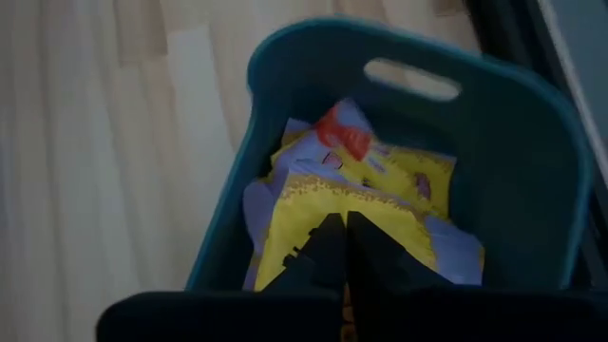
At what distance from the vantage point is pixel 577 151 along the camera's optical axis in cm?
8.7

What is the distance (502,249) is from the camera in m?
0.111

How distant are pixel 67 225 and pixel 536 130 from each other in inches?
7.80

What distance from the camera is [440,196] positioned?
5.09 inches

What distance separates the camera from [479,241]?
0.395 feet

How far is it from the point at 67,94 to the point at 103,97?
0.019m

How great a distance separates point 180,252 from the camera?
145mm

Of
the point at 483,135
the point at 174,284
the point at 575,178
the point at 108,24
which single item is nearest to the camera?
the point at 575,178

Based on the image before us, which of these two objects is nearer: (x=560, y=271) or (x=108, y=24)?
(x=560, y=271)

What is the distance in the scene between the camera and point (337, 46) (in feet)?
0.333

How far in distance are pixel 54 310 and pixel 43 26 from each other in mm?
147

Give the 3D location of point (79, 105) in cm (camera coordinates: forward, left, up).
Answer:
(15.7, 11.7, 3.5)

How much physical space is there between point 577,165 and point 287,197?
0.287 ft

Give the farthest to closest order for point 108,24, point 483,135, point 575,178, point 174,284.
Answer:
point 108,24
point 174,284
point 483,135
point 575,178

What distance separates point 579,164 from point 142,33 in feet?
0.636

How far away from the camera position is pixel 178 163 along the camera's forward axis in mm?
151

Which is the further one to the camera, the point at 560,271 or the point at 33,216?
the point at 33,216

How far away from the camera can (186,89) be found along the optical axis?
157mm

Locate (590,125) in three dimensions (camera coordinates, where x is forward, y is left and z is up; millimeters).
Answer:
(137, -127, 21)

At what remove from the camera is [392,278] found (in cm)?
6.2

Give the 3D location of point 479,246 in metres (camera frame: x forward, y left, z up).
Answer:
(0.119, -0.067, -0.028)

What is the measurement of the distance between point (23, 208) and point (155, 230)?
68 millimetres
